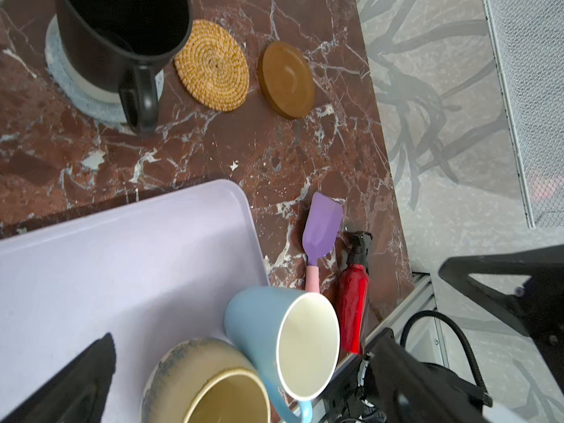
Prompt: Would the gripper have to move left or right to meet the round woven tan rattan coaster near 211,62?
Response: left

Prompt: What's the range from the camera to the round woven tan rattan coaster near 211,62?
Response: 33.4cm

Prompt: Need the vertical delta between the gripper's pointing axis and the round woven tan rattan coaster near 211,62 in gripper coordinates.
Response: up by 8.1cm

